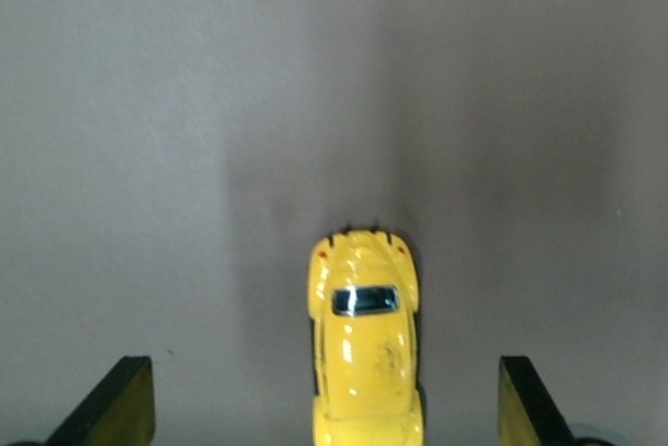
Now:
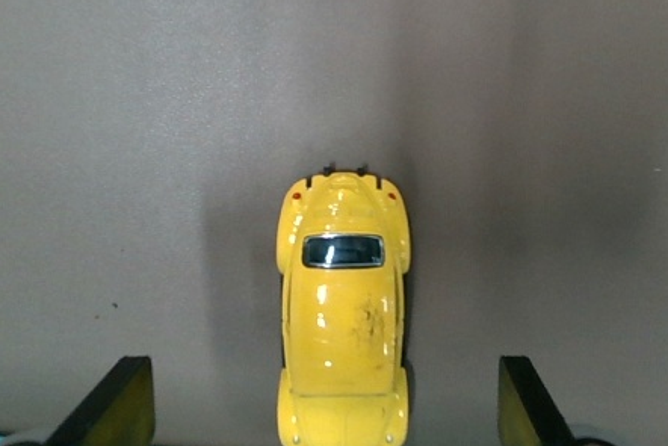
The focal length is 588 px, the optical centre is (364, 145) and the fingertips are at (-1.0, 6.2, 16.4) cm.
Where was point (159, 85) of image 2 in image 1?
[198, 159]
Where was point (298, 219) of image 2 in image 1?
[324, 273]
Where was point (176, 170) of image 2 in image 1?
[216, 234]
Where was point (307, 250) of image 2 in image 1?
[334, 300]
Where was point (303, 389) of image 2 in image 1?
[336, 414]
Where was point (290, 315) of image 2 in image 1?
[322, 353]
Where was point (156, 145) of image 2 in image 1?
[200, 216]
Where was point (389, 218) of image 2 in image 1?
[399, 269]
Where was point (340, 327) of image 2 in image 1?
[365, 362]
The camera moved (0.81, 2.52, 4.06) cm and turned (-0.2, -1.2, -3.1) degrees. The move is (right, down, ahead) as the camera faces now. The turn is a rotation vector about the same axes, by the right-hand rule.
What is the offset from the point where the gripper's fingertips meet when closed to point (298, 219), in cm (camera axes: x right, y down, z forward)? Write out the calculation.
Same point in image 1: (324, 273)
Lens distortion: small
Corrected for the turn = (324, 273) rotated by (0.2, 1.2, 3.1) degrees = (330, 269)
Shift in y = 269 − 219 = 50 px
Pixels from centre = 269 − 145 = 124 px
Depth = (focal length × move down − pixels from centre × move ahead) ÷ shift = (588 × 2.52 − 124 × 4.06) ÷ 50 = (1481.76 − 503.44) ÷ 50 = 978.32 ÷ 50 = 19.6 cm
Right of the camera = (x − centre x) × depth ÷ focal length = (298 − 364) × 19.6 ÷ 588 = -2.2 cm
Down from the camera = (y − centre y) × depth ÷ focal length = (219 − 145) × 19.6 ÷ 588 = 2.5 cm
From the fingertips = (right, down, depth) − fingertips = (-2.2, 2.5, 19.6) − (-1.0, 6.2, 16.4) = (-1.2, -3.7, 3.2) cm
Between the fingers? no
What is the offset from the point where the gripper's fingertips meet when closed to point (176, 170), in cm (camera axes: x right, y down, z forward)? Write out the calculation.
Same point in image 1: (216, 234)
Lens distortion: small
Corrected for the turn = (216, 234) rotated by (0.2, 1.2, 3.1) degrees = (225, 224)
Shift in y = 224 − 170 = 54 px
Pixels from centre = 224 − 145 = 79 px
Depth = (focal length × move down − pixels from centre × move ahead) ÷ shift = (588 × 2.52 − 79 × 4.06) ÷ 54 = (1481.76 − 320.74) ÷ 54 = 1161.02 ÷ 54 = 21.5 cm
Right of the camera = (x − centre x) × depth ÷ focal length = (176 − 364) × 21.5 ÷ 588 = -6.9 cm
Down from the camera = (y − centre y) × depth ÷ focal length = (170 − 145) × 21.5 ÷ 588 = 0.9 cm
From the fingertips = (right, down, depth) − fingertips = (-6.9, 0.9, 21.5) − (-1.0, 6.2, 16.4) = (-5.9, -5.3, 5.1) cm
Between the fingers? no
